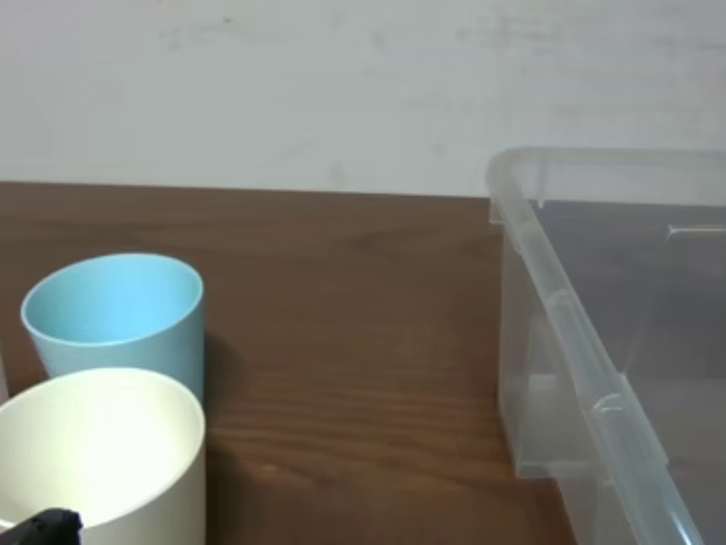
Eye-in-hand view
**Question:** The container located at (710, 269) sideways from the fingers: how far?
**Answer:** Right: 6.6 inches.

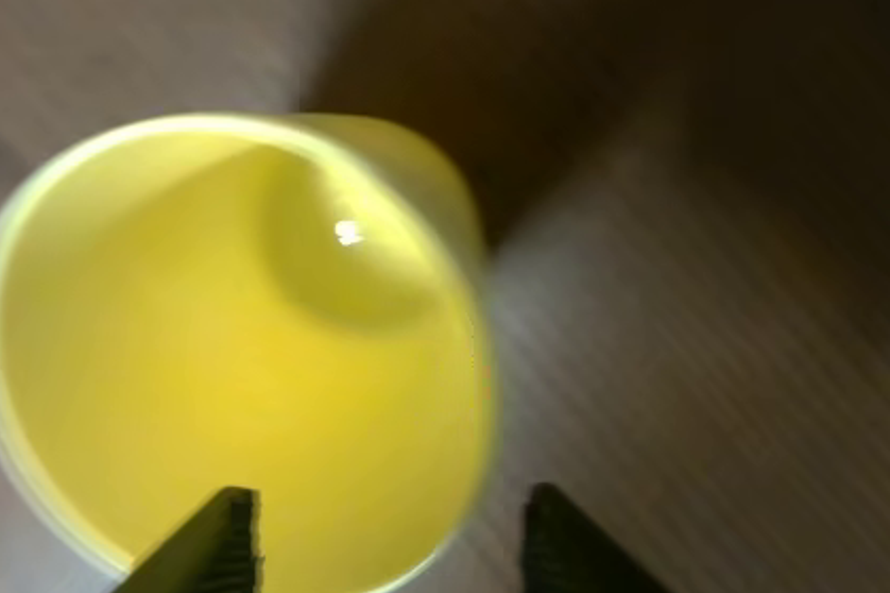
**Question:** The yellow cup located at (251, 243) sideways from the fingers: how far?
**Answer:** Left: 1.1 inches.

